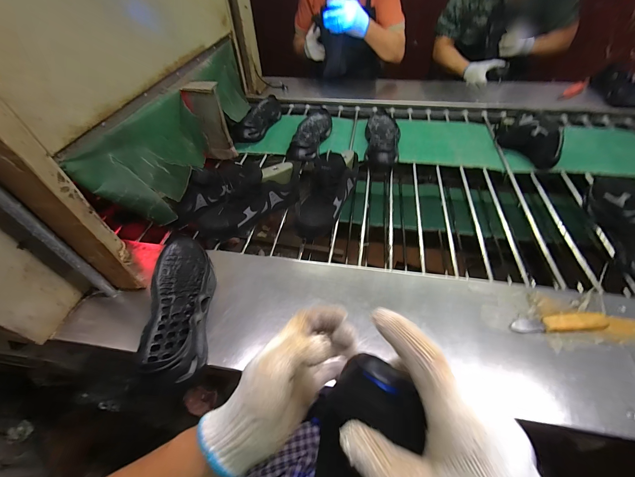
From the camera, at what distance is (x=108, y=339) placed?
1.643ft

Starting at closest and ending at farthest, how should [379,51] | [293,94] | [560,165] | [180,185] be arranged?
[180,185] < [560,165] < [379,51] < [293,94]

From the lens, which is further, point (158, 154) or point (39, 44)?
point (158, 154)

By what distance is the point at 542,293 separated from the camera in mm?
536

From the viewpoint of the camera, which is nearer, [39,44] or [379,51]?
[39,44]

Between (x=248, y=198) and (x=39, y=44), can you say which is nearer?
(x=39, y=44)

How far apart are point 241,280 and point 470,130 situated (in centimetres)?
96.3

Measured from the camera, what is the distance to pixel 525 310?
50.7 cm

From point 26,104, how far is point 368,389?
24.53 inches

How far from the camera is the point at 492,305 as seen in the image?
0.523 meters

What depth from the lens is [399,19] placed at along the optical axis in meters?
1.214

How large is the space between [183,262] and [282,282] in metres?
0.221

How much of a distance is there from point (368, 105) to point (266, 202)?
0.746 meters

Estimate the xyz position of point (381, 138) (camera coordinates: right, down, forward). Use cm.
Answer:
(21.8, -33.9, 93.7)

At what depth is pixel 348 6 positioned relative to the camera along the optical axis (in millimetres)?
988

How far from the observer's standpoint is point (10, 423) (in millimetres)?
719

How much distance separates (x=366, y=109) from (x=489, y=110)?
46.6 centimetres

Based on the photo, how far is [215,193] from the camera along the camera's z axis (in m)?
0.766

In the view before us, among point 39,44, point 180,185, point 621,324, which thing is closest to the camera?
point 39,44

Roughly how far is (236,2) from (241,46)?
0.436 feet

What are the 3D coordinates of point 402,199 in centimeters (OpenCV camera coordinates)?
(35.6, -16.2, 115.6)

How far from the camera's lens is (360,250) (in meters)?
0.658

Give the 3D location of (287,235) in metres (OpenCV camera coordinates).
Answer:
(-0.100, -0.009, 0.932)
